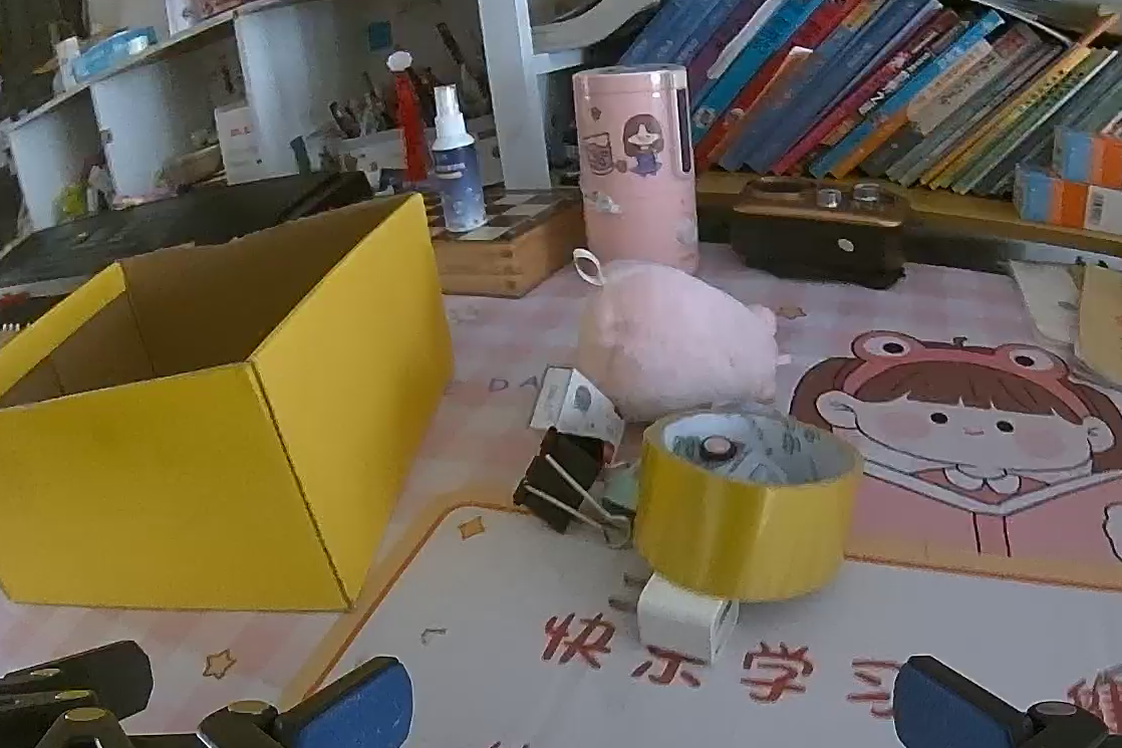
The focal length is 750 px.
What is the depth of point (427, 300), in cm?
40.4
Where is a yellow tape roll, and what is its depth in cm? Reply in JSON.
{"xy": [746, 499], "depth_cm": 24.2}
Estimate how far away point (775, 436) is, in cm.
30.6
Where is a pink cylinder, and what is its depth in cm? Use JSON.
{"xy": [634, 137], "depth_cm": 47.6}
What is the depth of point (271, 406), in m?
0.24
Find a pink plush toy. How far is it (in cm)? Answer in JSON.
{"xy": [662, 340], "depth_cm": 33.4}
